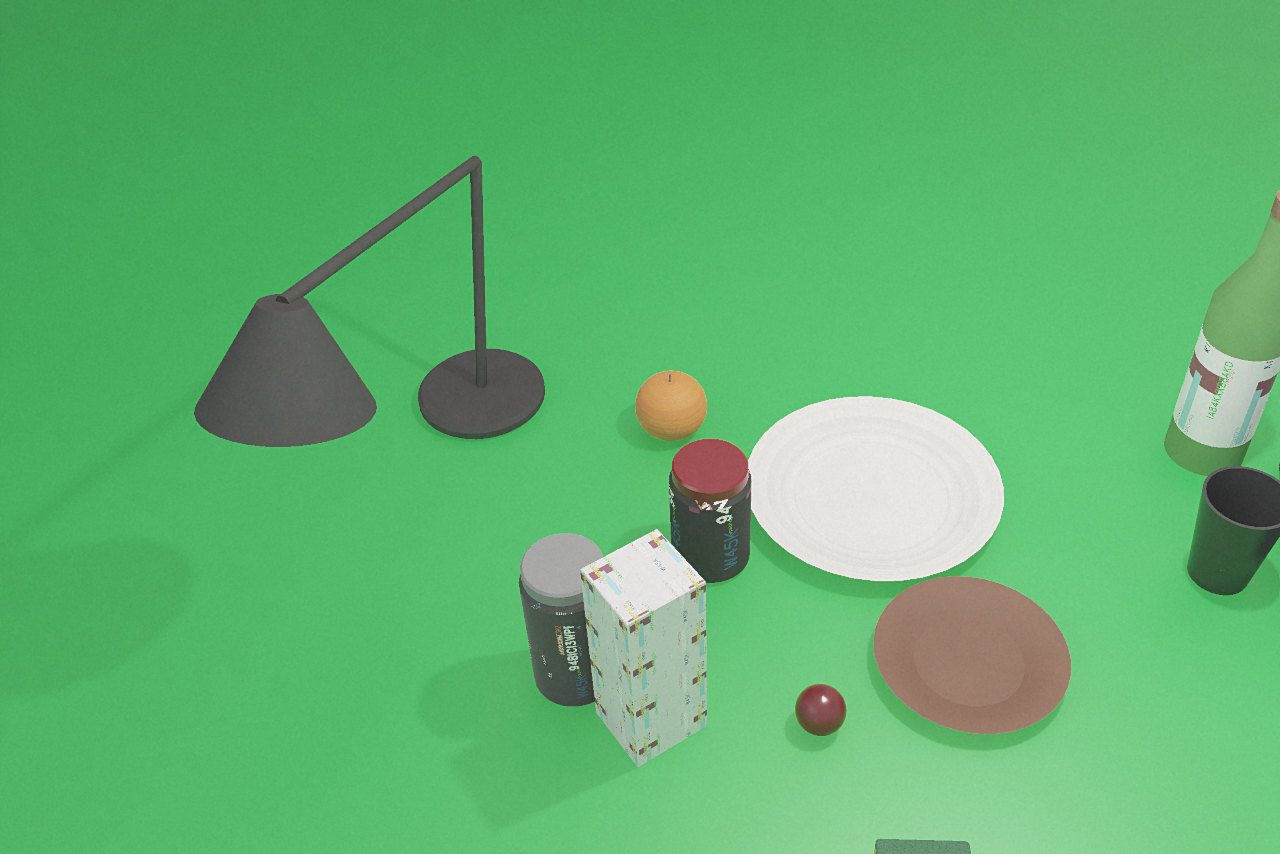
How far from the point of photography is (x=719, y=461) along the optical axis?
1143 millimetres

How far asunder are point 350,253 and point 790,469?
1.603 ft

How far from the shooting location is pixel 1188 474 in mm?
1279

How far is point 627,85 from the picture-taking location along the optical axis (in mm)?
1890

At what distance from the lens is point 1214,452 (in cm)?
125.4

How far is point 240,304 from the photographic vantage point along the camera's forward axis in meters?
1.545

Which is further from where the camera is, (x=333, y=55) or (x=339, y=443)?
(x=333, y=55)

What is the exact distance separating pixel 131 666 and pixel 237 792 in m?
0.181

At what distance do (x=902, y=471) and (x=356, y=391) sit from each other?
0.562 m

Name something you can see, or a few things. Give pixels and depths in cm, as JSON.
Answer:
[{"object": "ball", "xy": [820, 709], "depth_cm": 105.3}, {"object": "jar", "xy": [711, 508], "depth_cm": 112.8}]

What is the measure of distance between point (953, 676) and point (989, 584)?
0.333ft

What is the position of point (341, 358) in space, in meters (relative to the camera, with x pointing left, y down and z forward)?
(0.237, -0.054, 1.023)

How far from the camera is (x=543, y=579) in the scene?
1.019 metres

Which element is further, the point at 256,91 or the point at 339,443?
the point at 256,91

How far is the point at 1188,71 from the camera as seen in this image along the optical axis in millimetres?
1851

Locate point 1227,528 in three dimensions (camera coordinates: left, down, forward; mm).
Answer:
(-504, 87, 1105)

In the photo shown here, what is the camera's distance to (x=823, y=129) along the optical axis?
5.834 ft

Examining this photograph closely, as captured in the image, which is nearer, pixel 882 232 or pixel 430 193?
pixel 430 193
